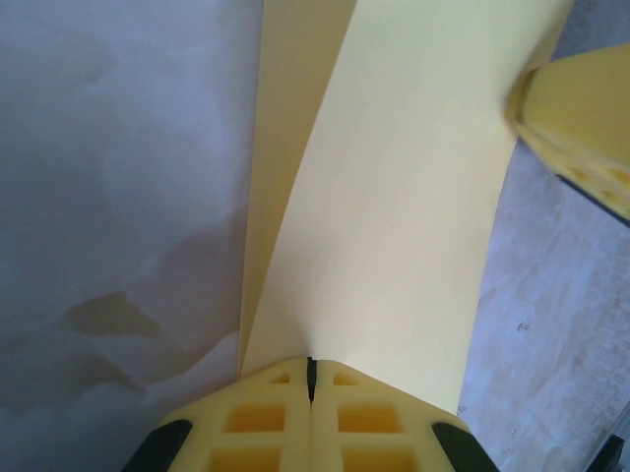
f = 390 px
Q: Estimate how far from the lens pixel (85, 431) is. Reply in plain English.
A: Looks like 6.5 centimetres.
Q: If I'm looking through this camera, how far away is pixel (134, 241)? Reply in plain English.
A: The camera is 6.3 centimetres from pixel (134, 241).
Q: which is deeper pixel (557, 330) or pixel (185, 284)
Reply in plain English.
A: Pixel (557, 330) sits farther back.
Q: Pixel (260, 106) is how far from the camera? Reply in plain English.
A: Maybe 7.1 centimetres.
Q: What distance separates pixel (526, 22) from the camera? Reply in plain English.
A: About 11.5 centimetres.
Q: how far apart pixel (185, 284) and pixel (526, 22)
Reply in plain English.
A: It's about 12.3 centimetres.
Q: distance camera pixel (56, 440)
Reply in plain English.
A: The depth is 6.3 centimetres.
